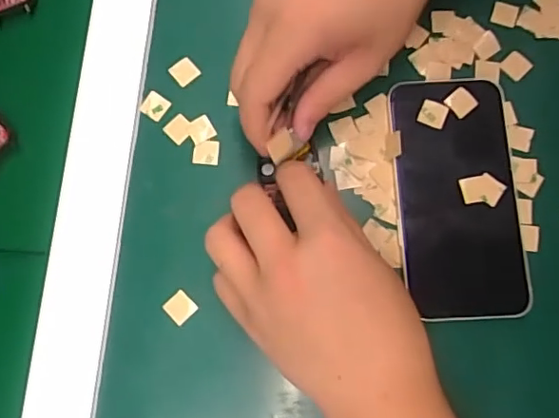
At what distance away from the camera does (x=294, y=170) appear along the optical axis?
28.2 centimetres

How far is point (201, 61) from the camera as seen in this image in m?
0.353

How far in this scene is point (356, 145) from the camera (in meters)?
0.340

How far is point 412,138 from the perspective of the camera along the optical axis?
33.0 centimetres

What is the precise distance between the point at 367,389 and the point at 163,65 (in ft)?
0.760

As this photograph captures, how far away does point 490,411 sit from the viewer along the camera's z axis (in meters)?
0.313

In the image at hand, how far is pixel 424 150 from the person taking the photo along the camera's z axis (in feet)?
1.077

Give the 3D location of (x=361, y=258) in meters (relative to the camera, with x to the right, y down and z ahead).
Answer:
(0.039, 0.024, 0.257)

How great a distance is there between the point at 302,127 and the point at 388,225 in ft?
0.259

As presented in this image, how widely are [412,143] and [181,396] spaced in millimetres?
306

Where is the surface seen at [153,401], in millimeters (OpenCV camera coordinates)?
(-110, 168, 474)

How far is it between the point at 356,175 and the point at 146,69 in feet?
0.490

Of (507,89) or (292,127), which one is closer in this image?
(292,127)

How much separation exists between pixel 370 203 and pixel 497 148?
8.4 cm

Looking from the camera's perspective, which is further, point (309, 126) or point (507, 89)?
point (507, 89)

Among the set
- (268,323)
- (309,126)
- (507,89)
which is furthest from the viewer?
(507,89)

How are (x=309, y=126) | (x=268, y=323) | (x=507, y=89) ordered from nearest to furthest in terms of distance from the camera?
(x=268, y=323) → (x=309, y=126) → (x=507, y=89)

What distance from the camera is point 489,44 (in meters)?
0.352

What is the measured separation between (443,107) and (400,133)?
0.033 meters

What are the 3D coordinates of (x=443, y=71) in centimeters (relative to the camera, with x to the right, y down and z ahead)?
(10.4, -8.7, 34.6)

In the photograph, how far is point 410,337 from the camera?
0.861 ft

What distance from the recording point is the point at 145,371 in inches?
19.19

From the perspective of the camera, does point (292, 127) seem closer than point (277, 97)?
No
